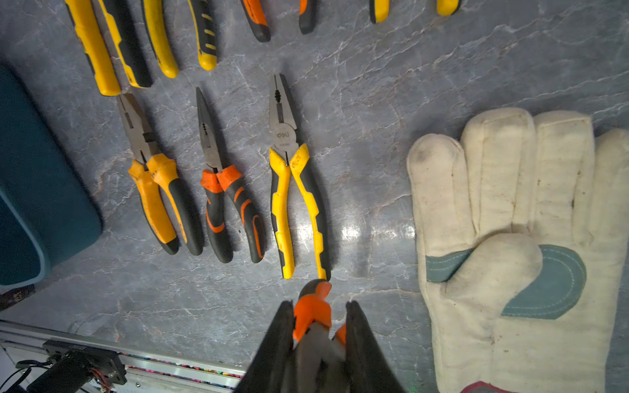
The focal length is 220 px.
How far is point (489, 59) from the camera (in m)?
0.144
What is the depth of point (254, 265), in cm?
25.1
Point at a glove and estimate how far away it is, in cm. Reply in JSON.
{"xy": [521, 202], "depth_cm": 15.1}
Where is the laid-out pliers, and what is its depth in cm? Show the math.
Pixel: (154, 168)
Edge pixels: (136, 185), (175, 167)
Size in pixels = √((175 - 136)² + (185 - 167)²) = 43 px
Physical size ≈ 4.5 cm
Distance from the camera = focal length × physical size / size in pixels = 220 × 4.5 / 43 = 23.0 cm
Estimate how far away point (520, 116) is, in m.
0.134
